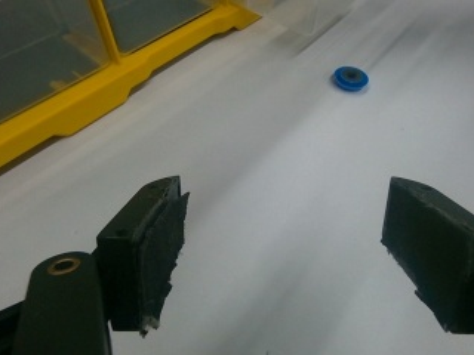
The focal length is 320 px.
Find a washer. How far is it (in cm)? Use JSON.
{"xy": [348, 77], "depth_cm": 27.6}
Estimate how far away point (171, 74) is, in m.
0.277
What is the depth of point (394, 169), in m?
0.228
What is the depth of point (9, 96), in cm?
19.9
